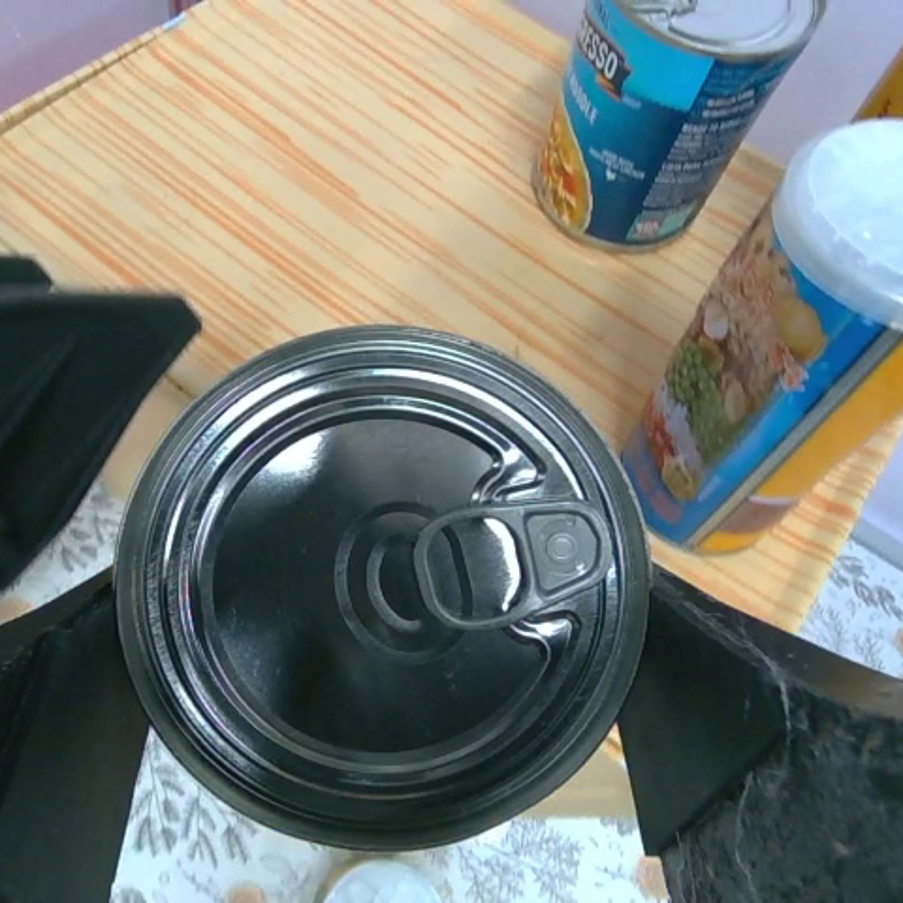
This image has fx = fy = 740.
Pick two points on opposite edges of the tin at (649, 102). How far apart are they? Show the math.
Physical size ≈ 7.5 cm
Edge pixels: (565, 75), (744, 133)
Apparent size = √((744 − 565)² + (133 − 75)²) = 188 px
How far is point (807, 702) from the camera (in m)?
0.069
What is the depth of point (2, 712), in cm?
8.2
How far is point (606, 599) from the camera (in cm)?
10.8
